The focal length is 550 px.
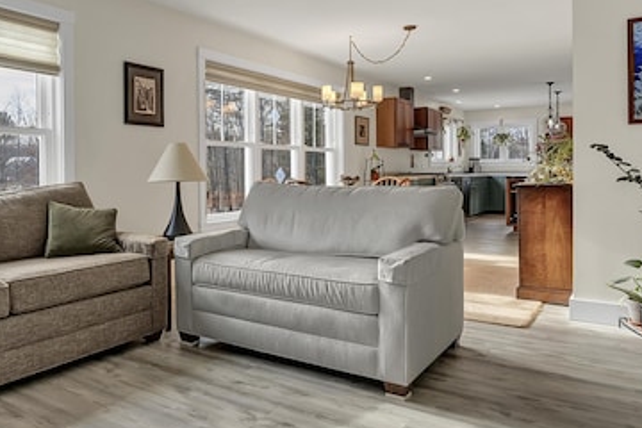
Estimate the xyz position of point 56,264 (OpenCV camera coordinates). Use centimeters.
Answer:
(-136, 26, 269)

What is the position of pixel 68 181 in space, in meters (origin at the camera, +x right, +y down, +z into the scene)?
(-1.78, -0.23, 3.68)

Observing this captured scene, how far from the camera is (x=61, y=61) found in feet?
11.8

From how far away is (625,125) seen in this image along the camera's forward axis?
3782 mm

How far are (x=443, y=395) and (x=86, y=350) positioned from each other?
66.8 inches

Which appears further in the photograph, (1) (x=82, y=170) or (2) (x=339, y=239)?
(1) (x=82, y=170)

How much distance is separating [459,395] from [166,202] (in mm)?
2936

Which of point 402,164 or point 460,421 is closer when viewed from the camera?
point 460,421

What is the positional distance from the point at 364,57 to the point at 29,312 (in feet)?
18.5

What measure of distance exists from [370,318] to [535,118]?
466 inches

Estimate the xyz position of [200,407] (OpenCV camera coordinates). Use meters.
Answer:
(-0.51, 0.80, 2.30)

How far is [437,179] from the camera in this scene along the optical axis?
9.69 m

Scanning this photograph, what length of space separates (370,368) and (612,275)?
210 centimetres

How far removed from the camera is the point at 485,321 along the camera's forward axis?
383 centimetres

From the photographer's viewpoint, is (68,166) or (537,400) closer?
(537,400)

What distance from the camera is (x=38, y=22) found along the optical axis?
3432 millimetres

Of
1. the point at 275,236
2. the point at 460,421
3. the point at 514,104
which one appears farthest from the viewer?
the point at 514,104

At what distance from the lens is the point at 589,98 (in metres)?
3.85

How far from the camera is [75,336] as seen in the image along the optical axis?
8.63ft

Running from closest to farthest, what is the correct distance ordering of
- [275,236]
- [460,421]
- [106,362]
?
1. [460,421]
2. [106,362]
3. [275,236]

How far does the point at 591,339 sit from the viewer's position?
139 inches

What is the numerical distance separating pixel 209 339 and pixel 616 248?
8.56 ft

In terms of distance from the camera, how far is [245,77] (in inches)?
221
